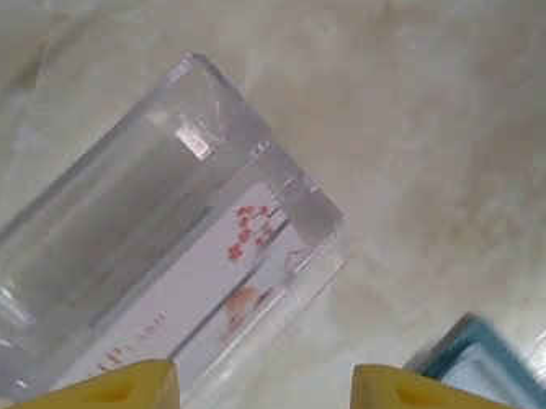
Question: Give the pixel coordinates of the pale card. Not visible? Then just say "N/A".
Answer: <198, 287>

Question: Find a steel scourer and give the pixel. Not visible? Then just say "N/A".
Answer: N/A

